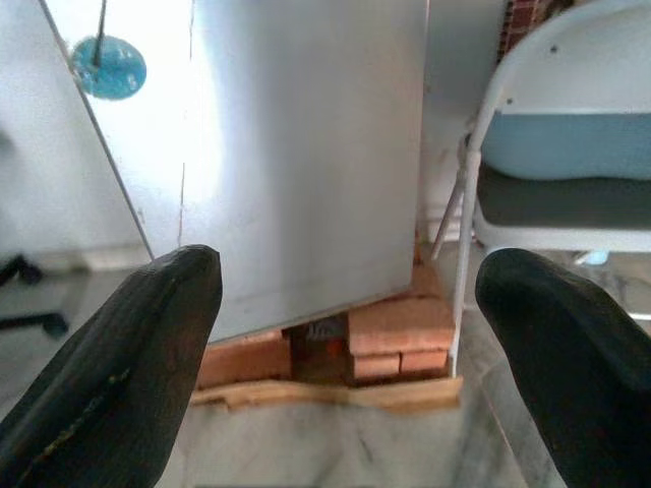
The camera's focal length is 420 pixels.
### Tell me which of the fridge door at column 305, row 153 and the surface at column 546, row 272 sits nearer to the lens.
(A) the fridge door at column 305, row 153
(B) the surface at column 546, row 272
B

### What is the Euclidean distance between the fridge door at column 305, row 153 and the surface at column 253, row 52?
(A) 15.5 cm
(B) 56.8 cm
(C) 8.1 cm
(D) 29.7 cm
A

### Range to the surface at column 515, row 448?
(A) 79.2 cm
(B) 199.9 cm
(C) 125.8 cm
A

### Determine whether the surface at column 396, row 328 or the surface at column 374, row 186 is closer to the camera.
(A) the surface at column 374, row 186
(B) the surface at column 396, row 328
A

